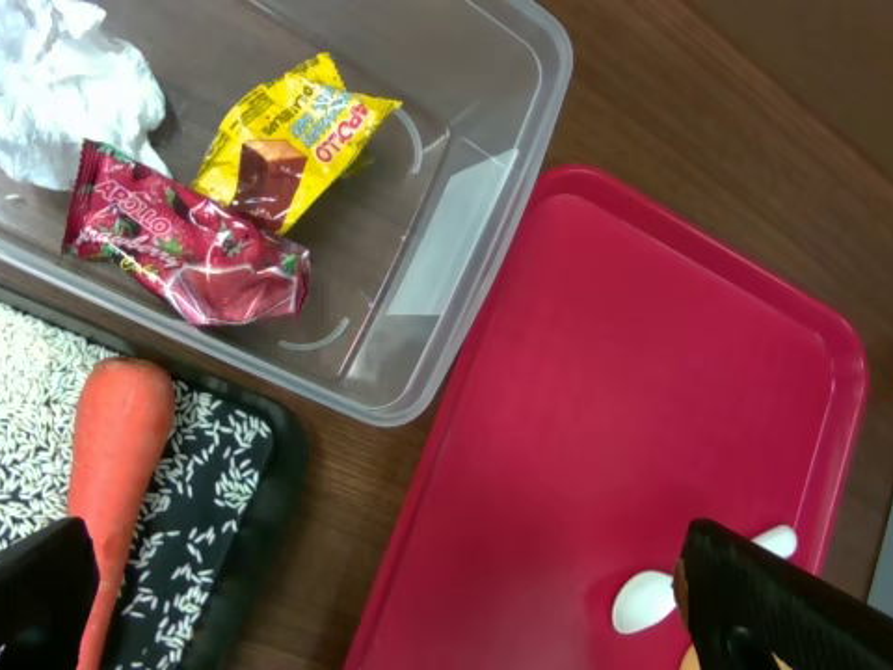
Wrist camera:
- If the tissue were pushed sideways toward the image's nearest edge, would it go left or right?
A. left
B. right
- A.
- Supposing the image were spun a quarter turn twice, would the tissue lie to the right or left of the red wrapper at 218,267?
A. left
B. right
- B.
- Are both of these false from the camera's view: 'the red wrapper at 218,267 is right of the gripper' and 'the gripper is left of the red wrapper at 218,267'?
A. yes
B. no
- A.
